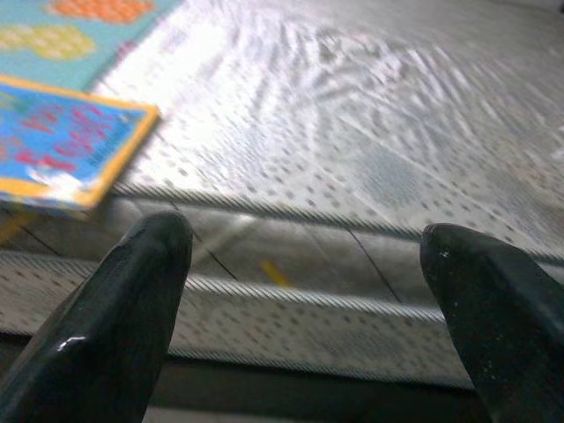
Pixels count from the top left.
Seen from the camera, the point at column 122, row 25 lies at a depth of 0.537 metres.
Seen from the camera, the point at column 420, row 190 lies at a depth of 0.353 metres.
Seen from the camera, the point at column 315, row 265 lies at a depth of 0.300 metres.
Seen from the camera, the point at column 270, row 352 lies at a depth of 0.386 metres.
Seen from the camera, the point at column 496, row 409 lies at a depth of 0.068 metres.
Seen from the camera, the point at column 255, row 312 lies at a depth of 0.329 metres.
